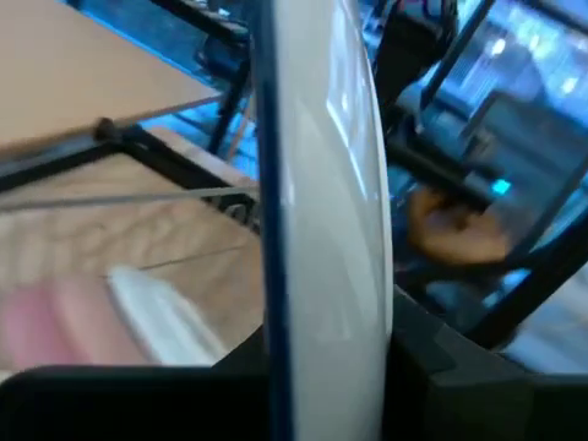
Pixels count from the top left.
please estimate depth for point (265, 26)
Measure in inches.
2.5 in
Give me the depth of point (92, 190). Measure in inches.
24.1 in
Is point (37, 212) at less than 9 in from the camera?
no
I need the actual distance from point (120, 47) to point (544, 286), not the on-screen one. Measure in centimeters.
129.7 cm
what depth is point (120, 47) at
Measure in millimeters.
1238 mm
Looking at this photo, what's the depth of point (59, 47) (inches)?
40.2 in
